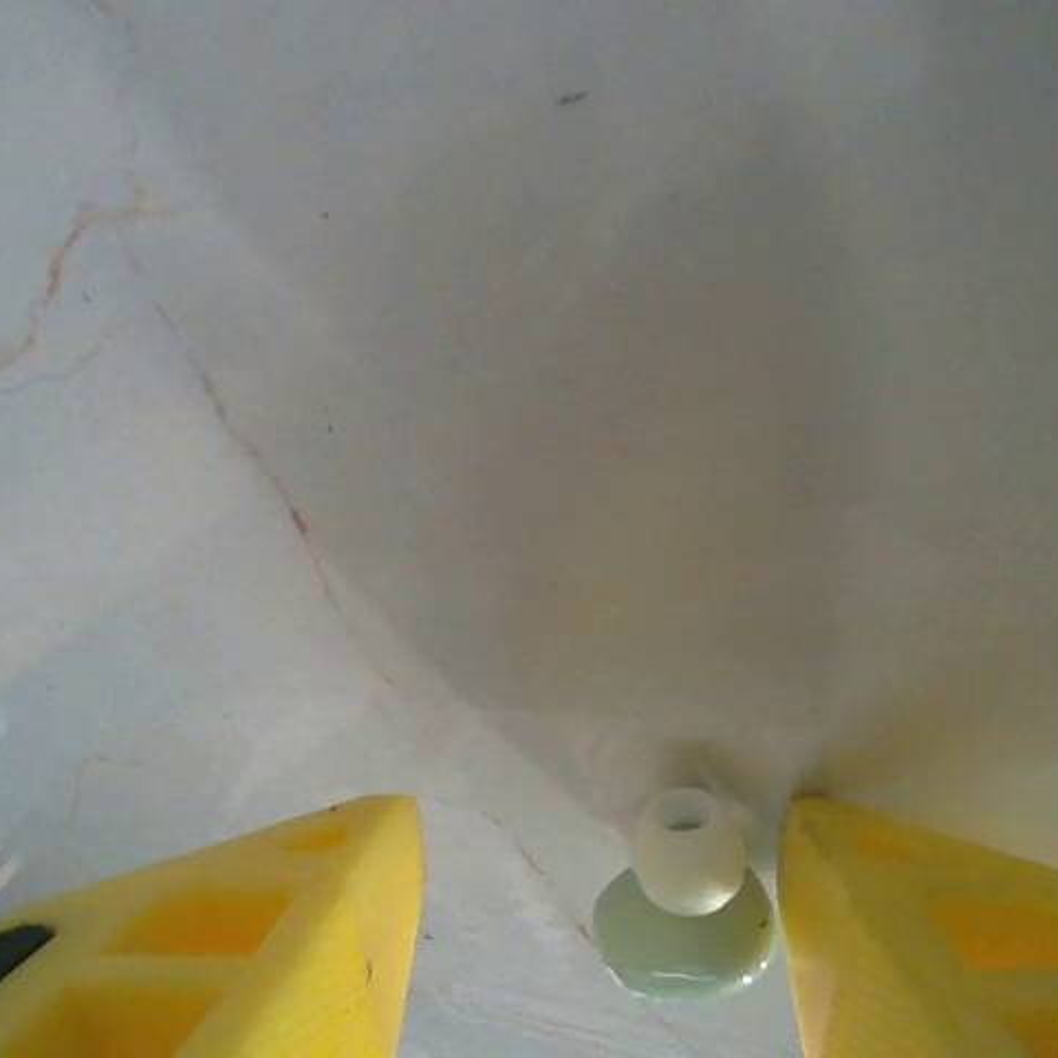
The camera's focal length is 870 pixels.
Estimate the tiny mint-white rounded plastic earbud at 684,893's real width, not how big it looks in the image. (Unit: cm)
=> 1.3 cm
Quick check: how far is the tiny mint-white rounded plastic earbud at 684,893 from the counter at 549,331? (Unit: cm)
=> 5.7 cm
